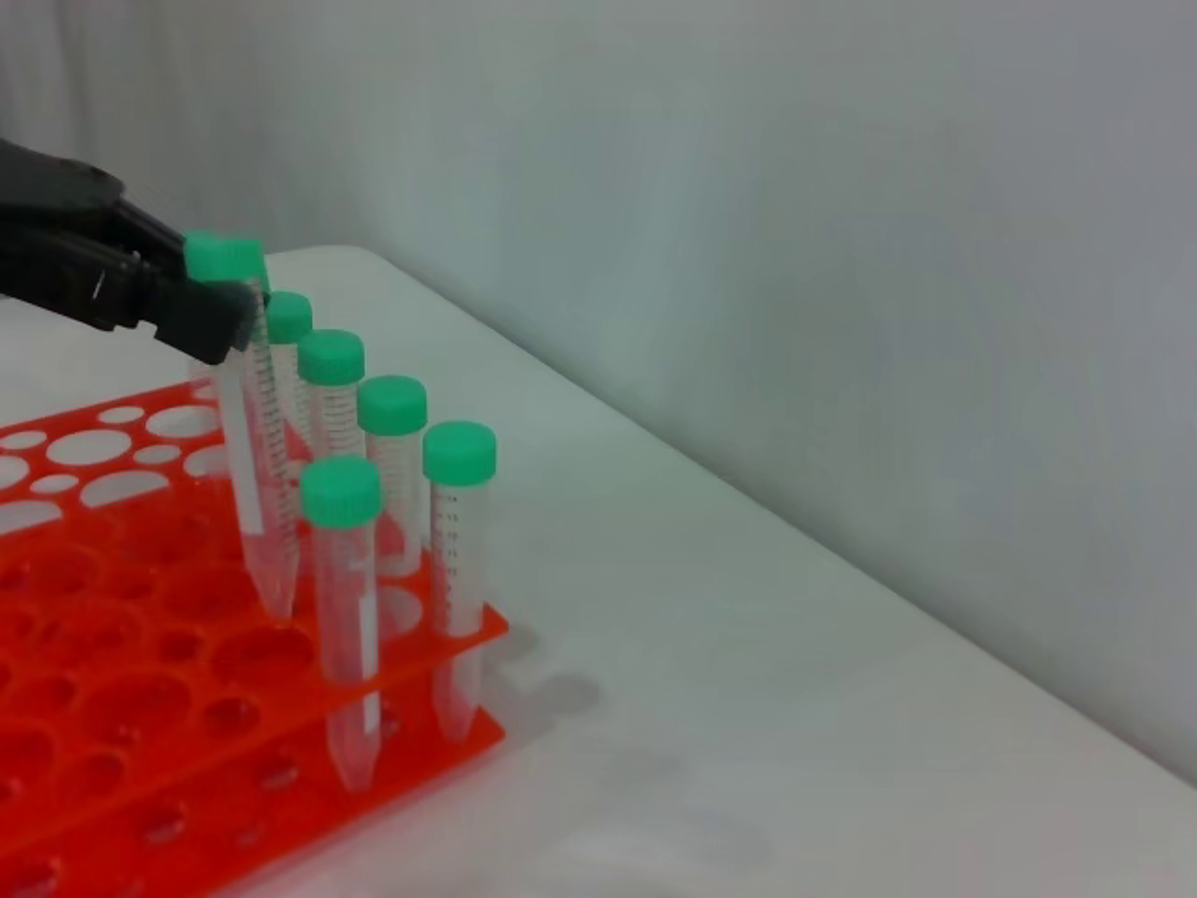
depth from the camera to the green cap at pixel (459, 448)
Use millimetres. Roughly 304 millimetres
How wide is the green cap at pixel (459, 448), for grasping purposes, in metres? Roughly 0.020 metres
